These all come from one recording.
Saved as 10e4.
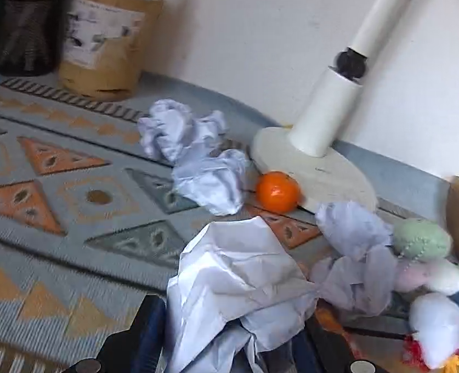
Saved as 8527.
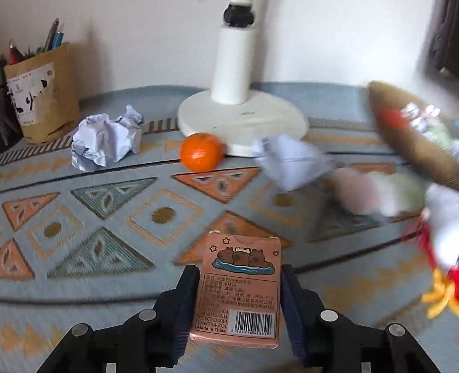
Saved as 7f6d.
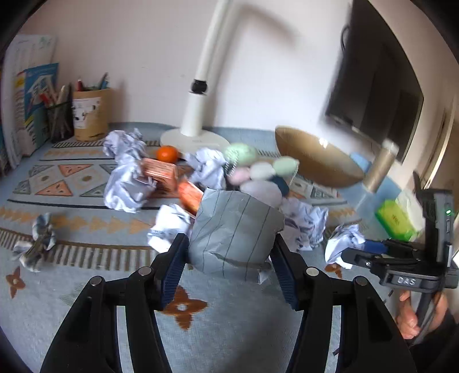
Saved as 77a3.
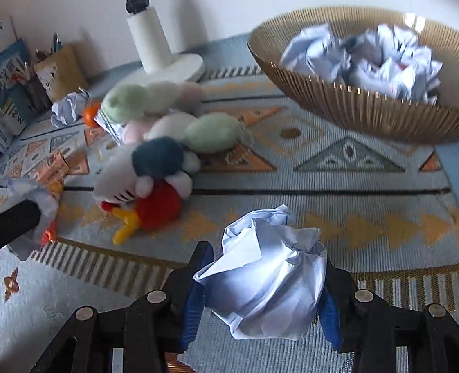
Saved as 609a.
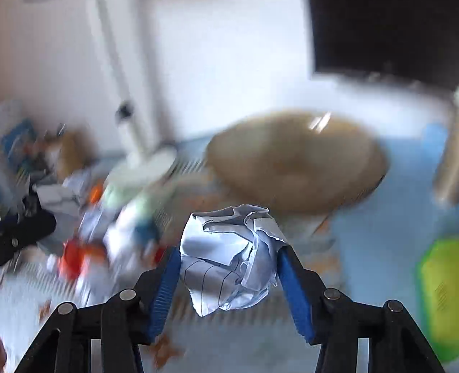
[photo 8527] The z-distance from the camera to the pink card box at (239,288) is ten centimetres.
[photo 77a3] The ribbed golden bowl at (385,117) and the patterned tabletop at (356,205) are six centimetres apart.
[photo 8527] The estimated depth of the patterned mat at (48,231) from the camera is fifteen centimetres.
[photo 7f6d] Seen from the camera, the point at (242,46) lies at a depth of thirty-four centimetres.
